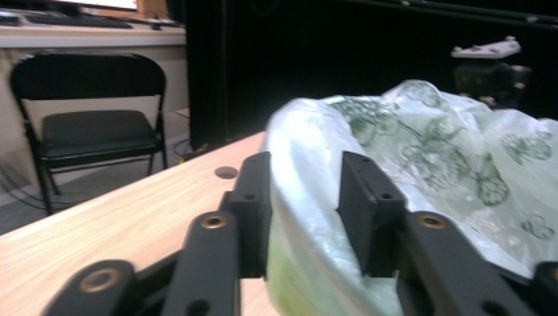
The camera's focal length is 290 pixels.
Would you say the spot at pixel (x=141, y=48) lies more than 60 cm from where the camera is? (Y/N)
Y.
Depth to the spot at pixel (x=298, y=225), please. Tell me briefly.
I'd estimate 10.6 cm.
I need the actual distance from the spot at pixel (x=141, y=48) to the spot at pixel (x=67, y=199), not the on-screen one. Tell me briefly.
Just about 86.5 cm.
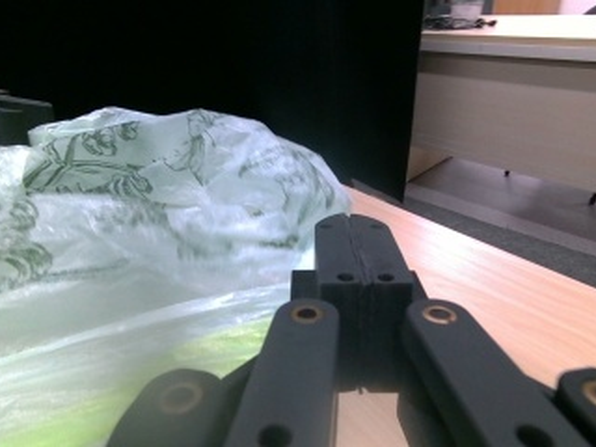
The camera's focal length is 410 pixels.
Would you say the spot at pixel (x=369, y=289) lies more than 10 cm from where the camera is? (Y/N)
N.
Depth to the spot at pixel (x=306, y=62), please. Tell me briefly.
I'd estimate 162.3 cm.
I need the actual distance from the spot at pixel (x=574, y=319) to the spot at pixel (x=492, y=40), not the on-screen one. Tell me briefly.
Just about 131.1 cm.
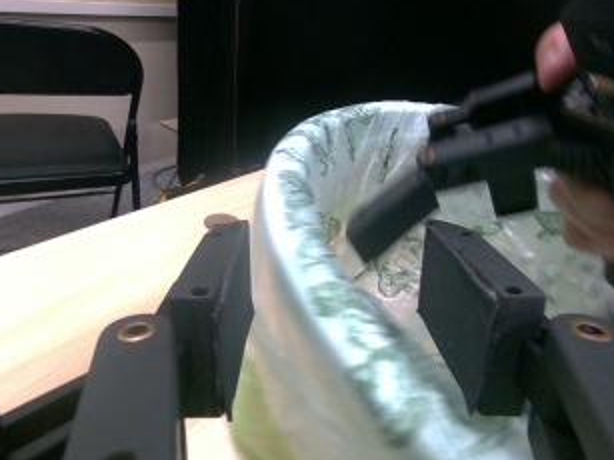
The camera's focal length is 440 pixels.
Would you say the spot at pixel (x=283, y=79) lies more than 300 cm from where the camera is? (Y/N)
N.
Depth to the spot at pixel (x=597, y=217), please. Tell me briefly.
I'd estimate 17.1 cm.
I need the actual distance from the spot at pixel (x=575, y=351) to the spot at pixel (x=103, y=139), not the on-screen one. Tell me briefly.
Just about 134.8 cm.
